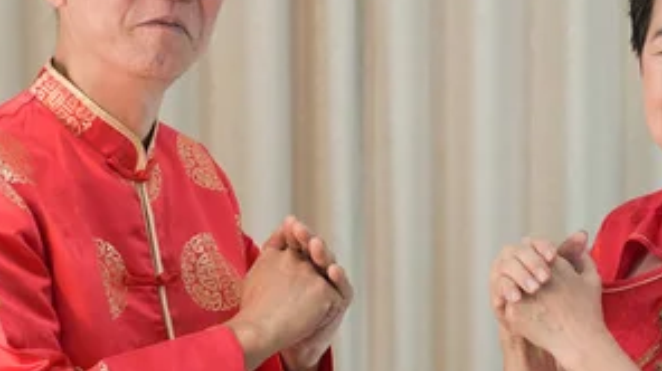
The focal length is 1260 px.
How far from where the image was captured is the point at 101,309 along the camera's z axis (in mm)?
1542

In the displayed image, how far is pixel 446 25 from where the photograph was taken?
9.72ft

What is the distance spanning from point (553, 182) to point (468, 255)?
0.27 meters

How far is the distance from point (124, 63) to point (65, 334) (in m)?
0.35

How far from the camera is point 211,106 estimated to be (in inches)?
116

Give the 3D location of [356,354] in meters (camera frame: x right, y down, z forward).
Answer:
(0.06, 0.40, 2.97)

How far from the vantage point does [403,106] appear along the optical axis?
2.91 metres

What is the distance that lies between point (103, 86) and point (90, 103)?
31 mm

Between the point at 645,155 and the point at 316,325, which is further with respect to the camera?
the point at 645,155

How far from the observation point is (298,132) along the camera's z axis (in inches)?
117

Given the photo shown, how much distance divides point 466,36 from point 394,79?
205mm

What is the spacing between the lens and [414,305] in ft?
9.67

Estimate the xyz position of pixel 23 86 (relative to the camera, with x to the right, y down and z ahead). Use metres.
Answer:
(-0.69, -0.22, 2.84)

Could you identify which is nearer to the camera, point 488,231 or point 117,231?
point 117,231

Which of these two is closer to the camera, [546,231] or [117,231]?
[117,231]

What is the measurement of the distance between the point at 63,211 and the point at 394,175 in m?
1.47

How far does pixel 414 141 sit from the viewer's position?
9.63 feet

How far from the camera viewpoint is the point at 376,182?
297 cm

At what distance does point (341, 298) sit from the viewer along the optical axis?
1.63 metres

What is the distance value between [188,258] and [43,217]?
24 cm

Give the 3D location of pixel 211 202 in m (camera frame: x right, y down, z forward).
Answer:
(-0.17, 0.02, 1.83)
